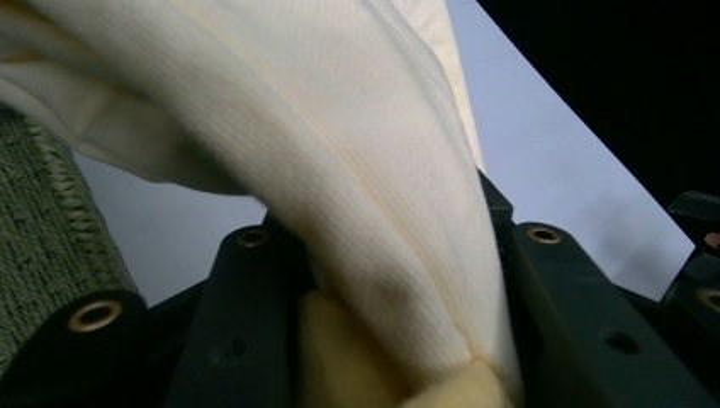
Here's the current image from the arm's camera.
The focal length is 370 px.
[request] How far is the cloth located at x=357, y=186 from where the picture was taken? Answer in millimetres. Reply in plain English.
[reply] The camera sees the cloth located at x=357, y=186 at a depth of 62 millimetres.
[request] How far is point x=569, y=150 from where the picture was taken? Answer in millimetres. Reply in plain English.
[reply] The camera sees point x=569, y=150 at a depth of 457 millimetres.
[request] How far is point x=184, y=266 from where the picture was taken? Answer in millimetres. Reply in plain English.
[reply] The camera sees point x=184, y=266 at a depth of 245 millimetres.
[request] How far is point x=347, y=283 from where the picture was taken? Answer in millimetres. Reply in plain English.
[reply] The camera sees point x=347, y=283 at a depth of 64 millimetres.
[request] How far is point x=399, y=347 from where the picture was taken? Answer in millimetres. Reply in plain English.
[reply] The camera sees point x=399, y=347 at a depth of 63 millimetres.
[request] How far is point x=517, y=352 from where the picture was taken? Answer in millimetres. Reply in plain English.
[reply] The camera sees point x=517, y=352 at a depth of 70 millimetres.
